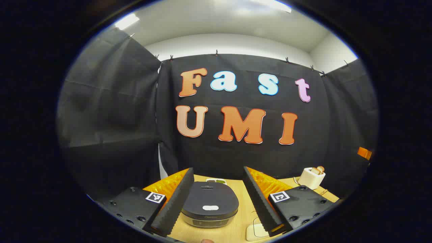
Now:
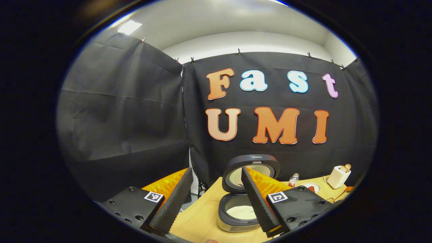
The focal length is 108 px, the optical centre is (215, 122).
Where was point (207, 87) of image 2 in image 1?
[180, 85]
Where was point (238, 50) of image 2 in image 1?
[216, 51]
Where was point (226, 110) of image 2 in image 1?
[195, 108]
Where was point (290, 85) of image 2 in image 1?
[259, 87]
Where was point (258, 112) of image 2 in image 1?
[225, 111]
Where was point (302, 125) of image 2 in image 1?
[268, 126]
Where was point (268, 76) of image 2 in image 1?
[239, 77]
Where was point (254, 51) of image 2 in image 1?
[231, 54]
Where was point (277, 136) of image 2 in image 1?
[242, 135]
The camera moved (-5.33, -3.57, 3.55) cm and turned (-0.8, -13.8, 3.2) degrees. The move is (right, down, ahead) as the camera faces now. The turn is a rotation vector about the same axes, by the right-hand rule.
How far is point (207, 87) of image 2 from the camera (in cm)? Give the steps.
Same point in image 1: (180, 85)
Lens distortion: too large to triangulate
Depth ≈ 87.6 cm
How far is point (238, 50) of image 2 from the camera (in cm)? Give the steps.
Same point in image 1: (216, 51)
Lens distortion: too large to triangulate
Depth ≈ 78.7 cm
